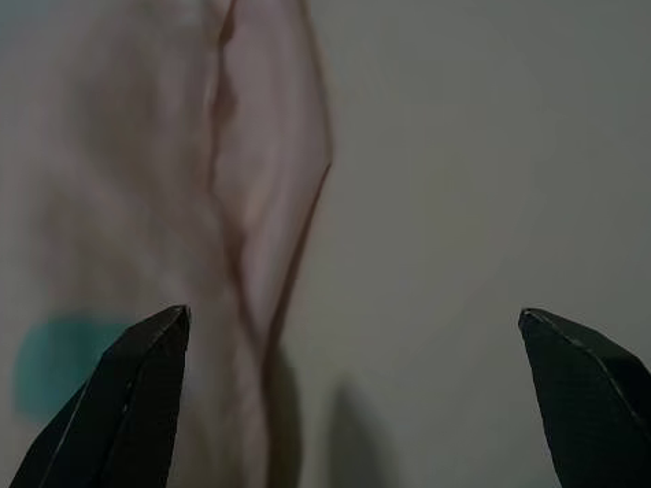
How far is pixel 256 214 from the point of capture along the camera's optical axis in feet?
0.748

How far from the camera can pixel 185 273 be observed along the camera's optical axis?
0.636 feet

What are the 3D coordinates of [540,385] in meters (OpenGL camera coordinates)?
(0.040, -0.027, -0.105)

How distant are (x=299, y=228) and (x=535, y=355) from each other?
130 mm

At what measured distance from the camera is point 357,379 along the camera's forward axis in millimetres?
172

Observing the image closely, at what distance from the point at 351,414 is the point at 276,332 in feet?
0.148

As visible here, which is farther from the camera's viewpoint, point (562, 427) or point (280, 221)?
point (280, 221)

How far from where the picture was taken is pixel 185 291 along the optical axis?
0.189 m

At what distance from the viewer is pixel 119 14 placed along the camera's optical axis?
312 mm

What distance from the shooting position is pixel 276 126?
0.260 metres

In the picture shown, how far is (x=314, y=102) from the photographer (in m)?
0.271

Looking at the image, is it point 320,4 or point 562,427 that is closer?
point 562,427

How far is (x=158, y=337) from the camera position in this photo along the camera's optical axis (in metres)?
0.092

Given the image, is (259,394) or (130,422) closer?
(130,422)

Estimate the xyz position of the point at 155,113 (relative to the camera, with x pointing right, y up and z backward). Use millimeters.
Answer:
(-78, 60, -255)

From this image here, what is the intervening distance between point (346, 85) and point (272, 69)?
5.0cm

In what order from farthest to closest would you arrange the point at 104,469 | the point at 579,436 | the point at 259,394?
the point at 259,394
the point at 579,436
the point at 104,469

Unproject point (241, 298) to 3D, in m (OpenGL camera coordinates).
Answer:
(-0.031, -0.020, -0.204)

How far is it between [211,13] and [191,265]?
191 millimetres

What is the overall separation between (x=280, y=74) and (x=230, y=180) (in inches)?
3.12

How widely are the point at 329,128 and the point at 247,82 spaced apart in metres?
0.065

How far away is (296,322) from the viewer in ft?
0.645

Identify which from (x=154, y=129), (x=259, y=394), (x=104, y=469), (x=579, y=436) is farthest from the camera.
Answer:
(x=154, y=129)
